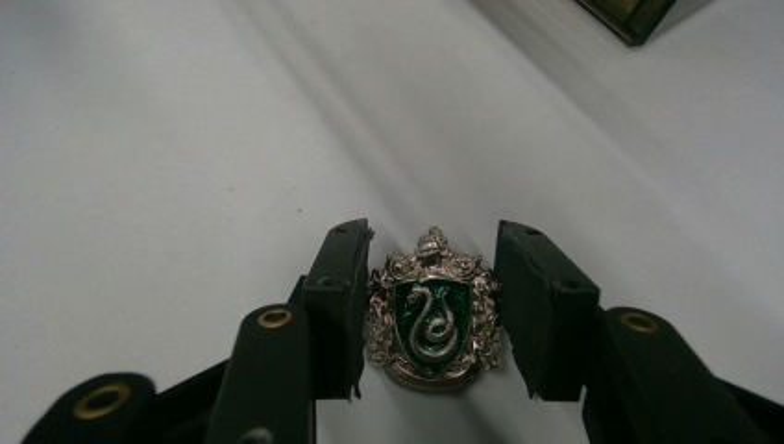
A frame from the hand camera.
the silver crest badge measured width - 0.027 m
the silver crest badge z-depth - 0.085 m
